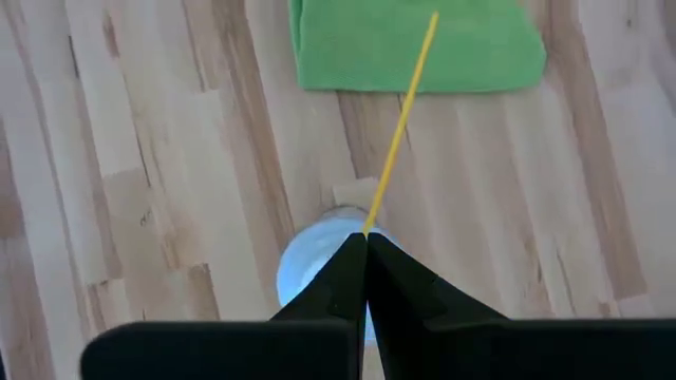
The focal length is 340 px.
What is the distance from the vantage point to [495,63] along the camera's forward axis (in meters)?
0.306

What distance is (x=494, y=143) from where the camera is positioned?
1.065 feet

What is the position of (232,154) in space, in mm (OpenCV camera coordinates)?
(-101, -36, 337)

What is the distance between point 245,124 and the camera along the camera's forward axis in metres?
0.337

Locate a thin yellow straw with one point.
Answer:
[402, 116]

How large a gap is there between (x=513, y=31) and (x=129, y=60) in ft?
1.210

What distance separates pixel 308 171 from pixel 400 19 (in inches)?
6.42

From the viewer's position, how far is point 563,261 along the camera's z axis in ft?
1.044

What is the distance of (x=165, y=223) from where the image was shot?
1.109 ft

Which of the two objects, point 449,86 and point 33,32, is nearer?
point 449,86

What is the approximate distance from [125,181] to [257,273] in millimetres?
162

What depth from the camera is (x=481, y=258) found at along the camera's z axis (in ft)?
1.058

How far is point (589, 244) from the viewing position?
0.317m

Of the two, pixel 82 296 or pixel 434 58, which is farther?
pixel 82 296

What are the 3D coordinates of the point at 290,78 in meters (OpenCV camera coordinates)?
(-0.044, -0.110, 0.336)

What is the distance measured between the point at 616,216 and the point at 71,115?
0.539 meters

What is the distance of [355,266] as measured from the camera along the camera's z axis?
78mm
